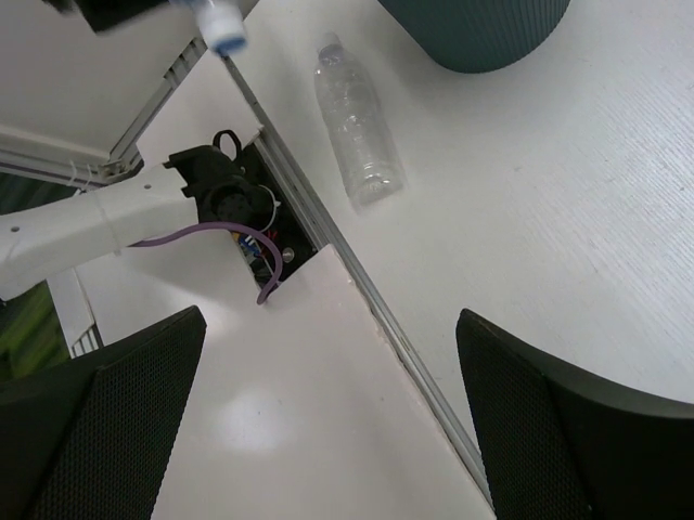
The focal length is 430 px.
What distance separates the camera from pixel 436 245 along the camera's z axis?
0.471 metres

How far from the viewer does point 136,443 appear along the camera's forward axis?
10.2cm

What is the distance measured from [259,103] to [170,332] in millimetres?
562

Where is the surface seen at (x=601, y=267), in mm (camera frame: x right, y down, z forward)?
(236, 0, 391)

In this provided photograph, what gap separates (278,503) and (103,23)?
0.557 metres

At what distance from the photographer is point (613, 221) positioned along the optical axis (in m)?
0.388

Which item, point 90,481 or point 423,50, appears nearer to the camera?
point 90,481

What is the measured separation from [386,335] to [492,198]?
0.629 feet

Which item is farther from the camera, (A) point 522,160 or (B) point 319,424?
(B) point 319,424

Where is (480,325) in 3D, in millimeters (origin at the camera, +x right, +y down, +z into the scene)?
(39, 17, 123)

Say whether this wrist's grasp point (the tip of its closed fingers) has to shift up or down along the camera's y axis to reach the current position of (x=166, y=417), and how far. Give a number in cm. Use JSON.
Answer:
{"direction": "down", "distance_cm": 2.6}

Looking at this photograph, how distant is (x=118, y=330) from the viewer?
755mm

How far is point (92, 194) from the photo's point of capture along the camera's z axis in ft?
1.389

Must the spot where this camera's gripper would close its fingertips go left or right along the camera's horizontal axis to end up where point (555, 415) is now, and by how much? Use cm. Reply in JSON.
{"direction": "right", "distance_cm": 4.5}

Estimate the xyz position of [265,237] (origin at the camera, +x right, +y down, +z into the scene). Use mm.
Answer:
(-108, -38, 561)

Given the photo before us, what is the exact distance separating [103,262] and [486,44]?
735 millimetres

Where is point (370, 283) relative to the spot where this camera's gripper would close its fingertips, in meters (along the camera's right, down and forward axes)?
(0.034, 0.003, 0.361)

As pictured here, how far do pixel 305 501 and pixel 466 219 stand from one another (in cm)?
40.2

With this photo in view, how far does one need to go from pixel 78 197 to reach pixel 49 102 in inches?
13.99

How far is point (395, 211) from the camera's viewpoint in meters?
0.499

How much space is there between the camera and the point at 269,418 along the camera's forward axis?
57.2 centimetres

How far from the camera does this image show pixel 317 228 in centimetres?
55.4

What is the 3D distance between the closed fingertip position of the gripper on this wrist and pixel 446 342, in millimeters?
338

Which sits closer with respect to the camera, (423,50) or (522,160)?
(522,160)

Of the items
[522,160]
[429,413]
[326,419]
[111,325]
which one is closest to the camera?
[522,160]

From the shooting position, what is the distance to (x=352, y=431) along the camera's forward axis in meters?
0.507

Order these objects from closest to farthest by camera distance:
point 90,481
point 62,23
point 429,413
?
point 90,481 → point 429,413 → point 62,23
